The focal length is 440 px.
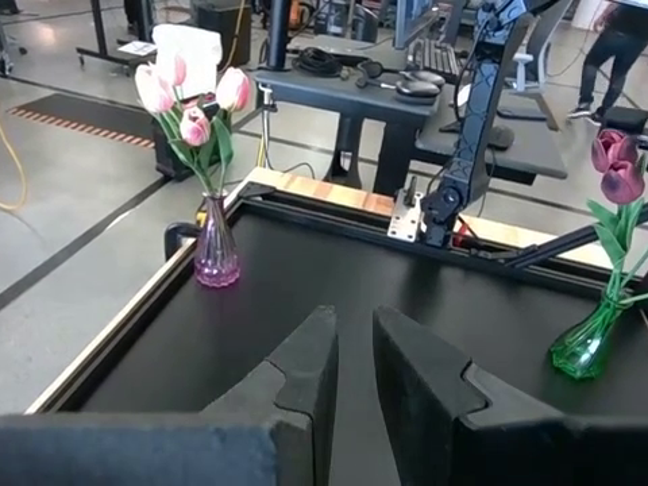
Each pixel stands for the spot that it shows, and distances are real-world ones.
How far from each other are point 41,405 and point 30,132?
3040mm

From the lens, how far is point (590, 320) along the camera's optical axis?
563 mm

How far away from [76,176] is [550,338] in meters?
2.580

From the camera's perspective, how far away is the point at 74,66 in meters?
3.962

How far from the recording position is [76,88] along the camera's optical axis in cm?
356.2

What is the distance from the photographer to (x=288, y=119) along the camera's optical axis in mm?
3456

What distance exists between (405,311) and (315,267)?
161 millimetres

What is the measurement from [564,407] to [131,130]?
3.136m

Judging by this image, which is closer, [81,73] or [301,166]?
[301,166]

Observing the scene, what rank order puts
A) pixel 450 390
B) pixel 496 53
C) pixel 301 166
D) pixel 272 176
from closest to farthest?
pixel 450 390, pixel 496 53, pixel 272 176, pixel 301 166

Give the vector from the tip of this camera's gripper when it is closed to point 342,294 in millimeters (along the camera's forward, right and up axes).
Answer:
(564, 19, -60)

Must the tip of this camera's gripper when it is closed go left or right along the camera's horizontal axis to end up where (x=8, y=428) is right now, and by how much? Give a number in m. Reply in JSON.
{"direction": "left", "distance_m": 0.033}

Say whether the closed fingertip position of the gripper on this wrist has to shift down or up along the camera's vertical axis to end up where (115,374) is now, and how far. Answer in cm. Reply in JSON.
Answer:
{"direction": "down", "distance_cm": 13.6}

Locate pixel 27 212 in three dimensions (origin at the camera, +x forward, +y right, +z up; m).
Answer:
(2.144, -1.481, 0.152)

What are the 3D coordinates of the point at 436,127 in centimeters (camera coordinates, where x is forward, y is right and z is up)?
(112.6, 28.8, 29.5)

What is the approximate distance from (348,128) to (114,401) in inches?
86.29

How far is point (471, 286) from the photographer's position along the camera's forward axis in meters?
0.726

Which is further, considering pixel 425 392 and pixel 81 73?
pixel 81 73

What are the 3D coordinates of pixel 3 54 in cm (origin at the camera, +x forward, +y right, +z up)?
(364.2, -272.1, 159.8)

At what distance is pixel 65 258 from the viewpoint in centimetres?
189.9

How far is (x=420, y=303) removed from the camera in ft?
2.230

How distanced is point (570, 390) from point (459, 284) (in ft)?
0.733

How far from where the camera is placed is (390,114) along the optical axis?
1.028m

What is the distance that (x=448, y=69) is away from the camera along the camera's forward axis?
1176mm

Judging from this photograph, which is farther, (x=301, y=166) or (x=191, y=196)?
(x=301, y=166)

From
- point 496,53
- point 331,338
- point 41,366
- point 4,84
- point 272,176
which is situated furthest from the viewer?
point 4,84

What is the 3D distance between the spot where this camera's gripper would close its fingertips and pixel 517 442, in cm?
6.6
